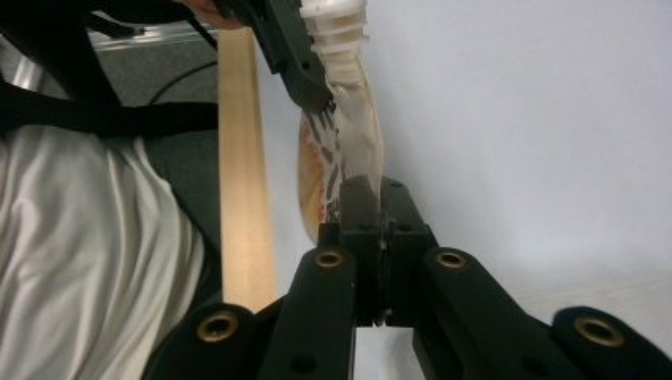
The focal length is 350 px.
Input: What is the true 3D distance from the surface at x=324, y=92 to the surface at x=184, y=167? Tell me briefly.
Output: About 310 mm.
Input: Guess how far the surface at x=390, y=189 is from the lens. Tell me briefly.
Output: Somewhere near 112 mm.
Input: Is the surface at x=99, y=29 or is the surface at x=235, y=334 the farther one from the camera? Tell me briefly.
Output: The surface at x=99, y=29, it's more distant.
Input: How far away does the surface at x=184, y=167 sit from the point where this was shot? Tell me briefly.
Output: It's 389 mm away.
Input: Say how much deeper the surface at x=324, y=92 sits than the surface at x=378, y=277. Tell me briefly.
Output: 44 mm behind.
